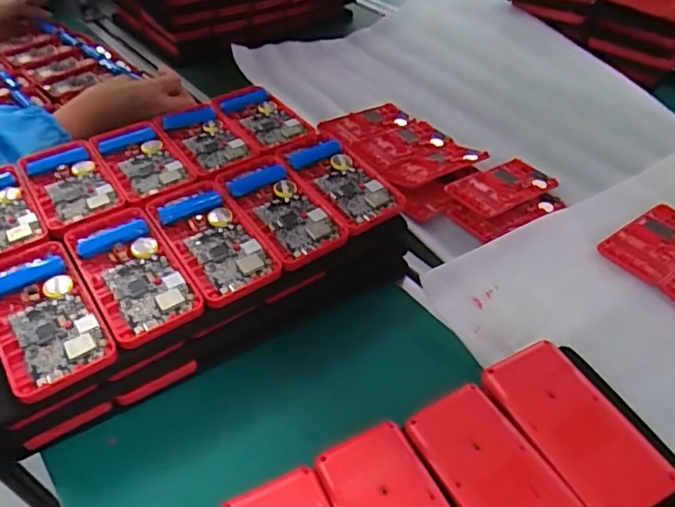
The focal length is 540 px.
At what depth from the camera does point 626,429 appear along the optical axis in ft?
1.158

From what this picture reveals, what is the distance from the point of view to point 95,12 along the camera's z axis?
0.889 metres

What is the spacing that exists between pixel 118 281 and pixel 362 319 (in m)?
0.196

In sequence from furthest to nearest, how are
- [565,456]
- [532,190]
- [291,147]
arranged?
[532,190] → [291,147] → [565,456]

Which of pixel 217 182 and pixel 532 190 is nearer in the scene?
pixel 217 182

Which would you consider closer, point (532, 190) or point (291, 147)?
point (291, 147)

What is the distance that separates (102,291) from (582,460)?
33.8 centimetres

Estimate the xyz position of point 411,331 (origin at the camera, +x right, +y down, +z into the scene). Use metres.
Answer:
(0.062, 0.065, 0.456)

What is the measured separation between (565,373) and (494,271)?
4.45 inches

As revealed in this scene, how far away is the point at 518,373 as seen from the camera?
1.243ft

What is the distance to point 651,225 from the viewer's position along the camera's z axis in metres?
0.526

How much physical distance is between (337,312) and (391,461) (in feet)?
0.477

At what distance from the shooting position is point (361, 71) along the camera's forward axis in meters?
0.912

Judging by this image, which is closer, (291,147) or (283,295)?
(283,295)

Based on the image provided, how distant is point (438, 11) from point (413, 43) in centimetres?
6.4

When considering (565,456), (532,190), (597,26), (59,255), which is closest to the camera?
(565,456)

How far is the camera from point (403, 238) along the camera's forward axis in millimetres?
472

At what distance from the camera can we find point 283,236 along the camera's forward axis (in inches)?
17.02

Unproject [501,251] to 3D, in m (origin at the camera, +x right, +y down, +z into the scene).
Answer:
(0.146, -0.002, 0.482)

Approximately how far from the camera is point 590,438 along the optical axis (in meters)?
0.348

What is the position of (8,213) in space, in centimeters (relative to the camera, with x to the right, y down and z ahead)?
(-26.5, -3.2, 43.6)

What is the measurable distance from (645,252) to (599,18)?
44.7 centimetres

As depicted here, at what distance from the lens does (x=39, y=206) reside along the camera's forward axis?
43.3cm
